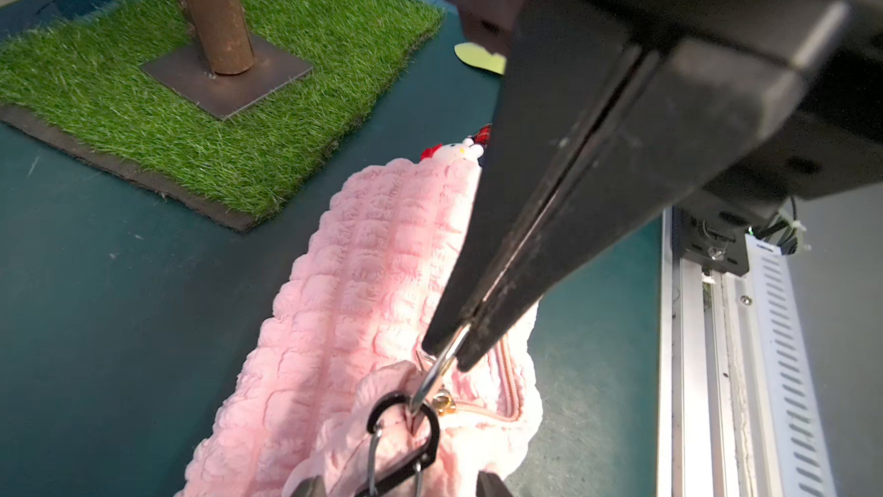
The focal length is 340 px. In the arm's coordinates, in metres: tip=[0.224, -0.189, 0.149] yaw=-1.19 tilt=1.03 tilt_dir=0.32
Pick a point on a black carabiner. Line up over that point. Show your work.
Black carabiner: at (409, 467)
Spot straight below the gripper: (401, 474)
Offset right in the image ≈ 0.003 m
Offset up in the image ≈ 0.001 m
Image right, in the arm's axes = (cos(yaw), sin(yaw)) = (cos(-1.19), sin(-1.19)) = (0.372, -0.928)
Image up, in the arm's axes = (-sin(yaw), cos(yaw)) = (0.928, 0.372)
Move = offset right × image right + offset up × image up = 0.003 × (0.372, -0.928) + 0.001 × (0.928, 0.372) = (0.002, -0.002) m
Goal = tip + move = (0.224, -0.189) + (0.002, -0.002) = (0.226, -0.191) m
Length of the move = √(0.002² + (-0.002)²) = 0.003 m
Lined up before moving (within 0.02 m)? 0.003 < 0.02, so yes
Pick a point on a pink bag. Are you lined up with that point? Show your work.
Pink bag: at (336, 352)
Spot straight below the gripper: (401, 474)
Offset right in the image ≈ -0.028 m
Offset up in the image ≈ 0.053 m
Image right, in the arm's axes = (cos(yaw), sin(yaw)) = (cos(-1.19), sin(-1.19)) = (0.372, -0.928)
Image up, in the arm's axes = (-sin(yaw), cos(yaw)) = (0.928, 0.372)
Move = offset right × image right + offset up × image up = -0.028 × (0.372, -0.928) + 0.053 × (0.928, 0.372) = (0.039, 0.046) m
Goal = tip + move = (0.224, -0.189) + (0.039, 0.046) = (0.263, -0.143) m
Length of the move = √(0.039² + 0.046²) = 0.060 m
Lined up (within 0.02 m)? 0.060 ≥ 0.02, so no
